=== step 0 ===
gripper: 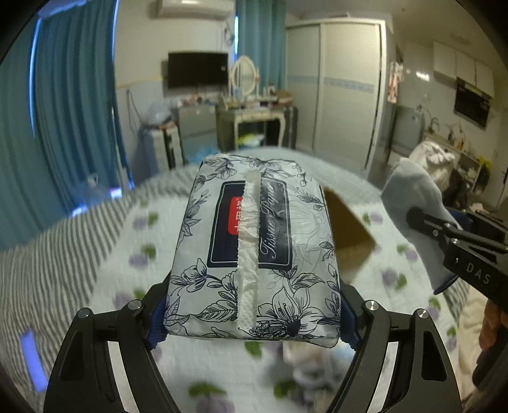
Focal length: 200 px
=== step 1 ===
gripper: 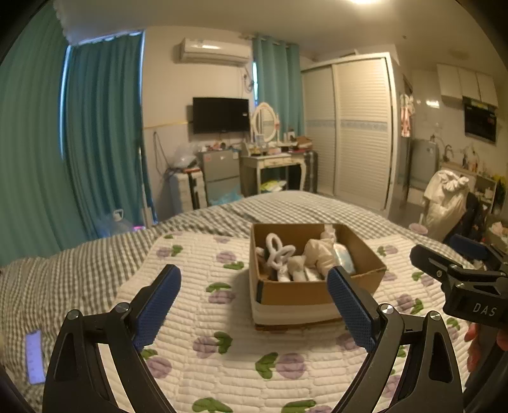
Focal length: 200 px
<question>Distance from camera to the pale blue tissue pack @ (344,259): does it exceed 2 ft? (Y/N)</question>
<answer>N</answer>
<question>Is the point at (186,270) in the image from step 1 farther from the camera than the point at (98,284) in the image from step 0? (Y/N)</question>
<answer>Y</answer>
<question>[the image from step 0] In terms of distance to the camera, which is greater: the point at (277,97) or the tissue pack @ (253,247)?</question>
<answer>The point at (277,97)</answer>
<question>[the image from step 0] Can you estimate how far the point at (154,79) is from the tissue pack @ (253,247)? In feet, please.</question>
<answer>About 7.2 ft</answer>
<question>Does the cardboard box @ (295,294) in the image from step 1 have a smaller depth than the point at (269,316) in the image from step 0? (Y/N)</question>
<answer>N</answer>
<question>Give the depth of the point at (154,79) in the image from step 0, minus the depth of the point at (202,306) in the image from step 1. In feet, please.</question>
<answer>3.7 ft</answer>
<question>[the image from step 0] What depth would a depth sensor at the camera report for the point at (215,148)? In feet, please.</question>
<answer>About 6.6 ft</answer>
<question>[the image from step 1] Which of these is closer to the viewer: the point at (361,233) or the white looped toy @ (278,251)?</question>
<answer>The white looped toy @ (278,251)</answer>
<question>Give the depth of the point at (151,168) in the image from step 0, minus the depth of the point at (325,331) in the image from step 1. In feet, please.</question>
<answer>5.0 ft</answer>
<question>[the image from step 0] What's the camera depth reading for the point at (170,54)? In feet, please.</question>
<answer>About 4.5 ft</answer>
